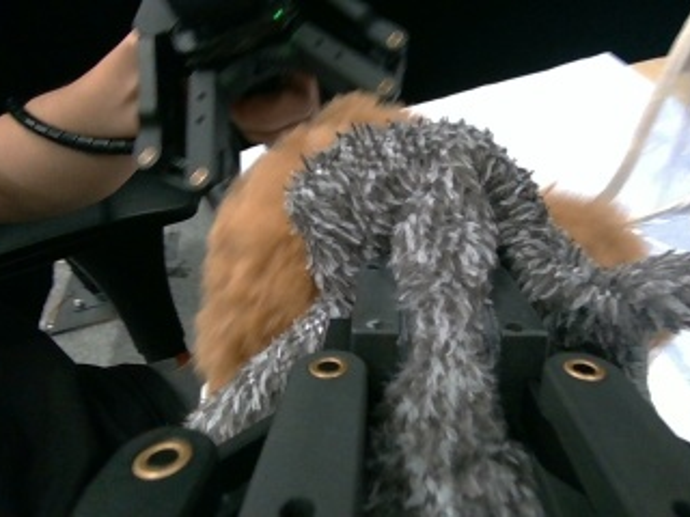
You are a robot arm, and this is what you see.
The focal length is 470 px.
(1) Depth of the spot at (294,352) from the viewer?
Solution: 93 mm.
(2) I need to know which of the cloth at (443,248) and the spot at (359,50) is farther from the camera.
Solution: The spot at (359,50).
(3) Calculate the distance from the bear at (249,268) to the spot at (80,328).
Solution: 1516 mm.
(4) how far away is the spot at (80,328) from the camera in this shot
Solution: 1419 mm.
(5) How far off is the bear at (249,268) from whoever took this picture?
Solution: 112 mm.
